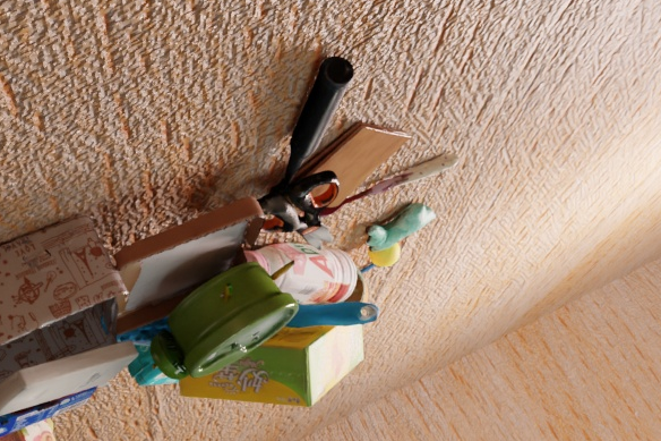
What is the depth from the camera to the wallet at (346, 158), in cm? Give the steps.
Edges: (328, 204), (401, 131)
True size across the view ≈ 9.8 cm
Apparent size = √((401 - 328)² + (204 - 131)²) = 103 px
Focal length ≈ 1040 px
Depth = focal length × true size / apparent size = 1040 × 9.8 / 103 = 99.0 cm
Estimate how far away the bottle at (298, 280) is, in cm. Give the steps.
Edges: (243, 259), (358, 278)
True size across the view ≈ 12.9 cm
Apparent size = √((358 - 243)² + (278 - 259)²) = 117 px
Depth = focal length × true size / apparent size = 1040 × 12.9 / 117 = 114.7 cm
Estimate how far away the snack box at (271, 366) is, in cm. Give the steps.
Edges: (180, 380), (345, 376)
True size across the view ≈ 19.0 cm
Apparent size = √((345 - 180)² + (380 - 376)²) = 165 px
Depth = focal length × true size / apparent size = 1040 × 19.0 / 165 = 119.8 cm
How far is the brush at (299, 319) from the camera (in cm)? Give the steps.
Edges: (117, 335), (378, 310)
True size across the view ≈ 27.4 cm
Apparent size = √((378 - 117)² + (335 - 310)²) = 262 px
Depth = focal length × true size / apparent size = 1040 × 27.4 / 262 = 108.8 cm
